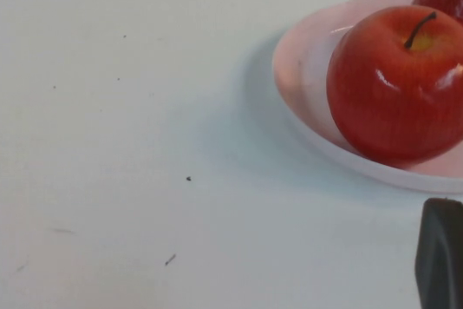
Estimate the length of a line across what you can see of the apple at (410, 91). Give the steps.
Physical span: about 7.6 cm
Edge pixels: (378, 11), (435, 154)
Span in the image = sqrt((435 - 378)^2 + (154 - 11)^2) = 154 px
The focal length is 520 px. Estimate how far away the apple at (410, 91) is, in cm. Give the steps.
Distance = focal length * physical span / span in the image = 520 * 7.6 / 154 = 25.7 cm
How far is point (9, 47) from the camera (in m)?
0.367
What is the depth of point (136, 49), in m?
0.366
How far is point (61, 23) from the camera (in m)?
0.389
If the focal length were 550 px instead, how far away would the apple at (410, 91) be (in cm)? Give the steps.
Distance = focal length * physical span / span in the image = 550 * 7.6 / 154 = 27.1 cm
